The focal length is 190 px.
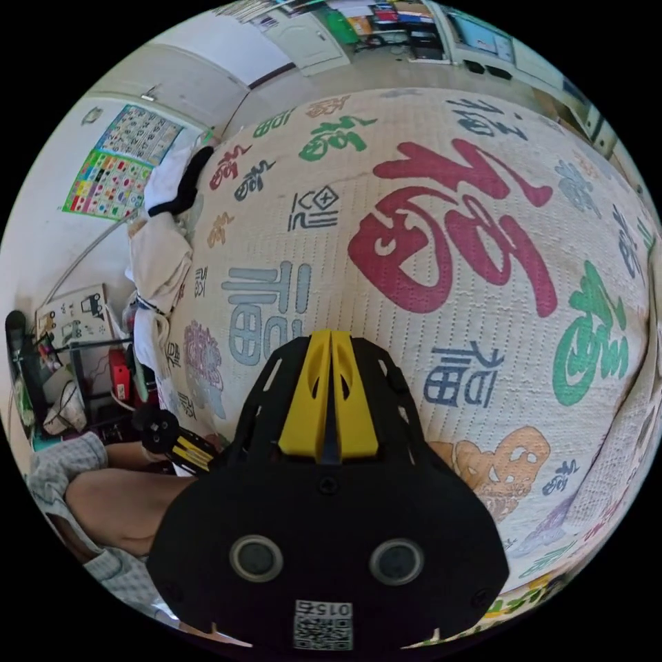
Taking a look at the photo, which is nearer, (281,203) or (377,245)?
(377,245)

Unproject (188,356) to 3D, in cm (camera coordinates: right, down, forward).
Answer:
(-30.1, 4.1, 34.5)

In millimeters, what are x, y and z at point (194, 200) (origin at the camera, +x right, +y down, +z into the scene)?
(-340, -341, 338)

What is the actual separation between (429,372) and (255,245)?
0.26 meters

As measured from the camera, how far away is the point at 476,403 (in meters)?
0.14

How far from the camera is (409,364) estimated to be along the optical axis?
0.17 m

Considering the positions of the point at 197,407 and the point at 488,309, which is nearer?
the point at 488,309

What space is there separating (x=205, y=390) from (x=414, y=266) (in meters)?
0.40

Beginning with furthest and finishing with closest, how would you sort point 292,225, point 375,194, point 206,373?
point 206,373 > point 292,225 > point 375,194

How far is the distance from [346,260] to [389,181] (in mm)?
103

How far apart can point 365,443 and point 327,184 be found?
0.26 metres

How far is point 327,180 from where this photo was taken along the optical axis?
0.19 metres

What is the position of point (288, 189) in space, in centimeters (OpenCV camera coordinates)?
(-5.7, -20.0, 21.4)

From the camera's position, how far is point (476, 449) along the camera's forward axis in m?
0.14

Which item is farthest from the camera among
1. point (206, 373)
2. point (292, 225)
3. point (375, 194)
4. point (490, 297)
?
point (206, 373)

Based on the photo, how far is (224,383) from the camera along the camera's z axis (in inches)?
11.33

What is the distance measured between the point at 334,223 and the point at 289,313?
114 millimetres

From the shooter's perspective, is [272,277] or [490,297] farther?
[272,277]

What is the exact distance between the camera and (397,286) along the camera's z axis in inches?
6.70

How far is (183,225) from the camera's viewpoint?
355 millimetres

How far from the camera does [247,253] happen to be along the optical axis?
24.7 centimetres

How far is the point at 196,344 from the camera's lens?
0.32m

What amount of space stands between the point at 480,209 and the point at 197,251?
1.489 feet
